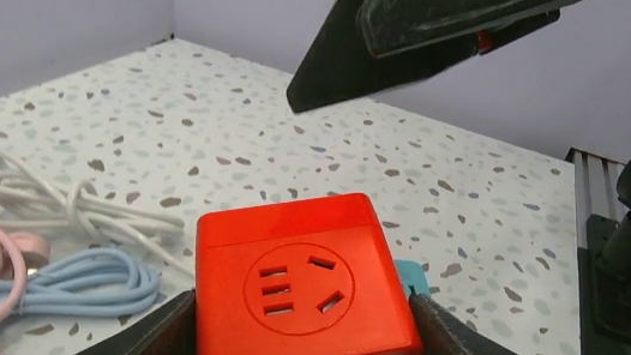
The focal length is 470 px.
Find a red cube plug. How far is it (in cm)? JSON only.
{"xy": [310, 344], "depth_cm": 11.9}
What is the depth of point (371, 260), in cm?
13.6
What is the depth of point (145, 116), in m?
0.596
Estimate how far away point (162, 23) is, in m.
0.839
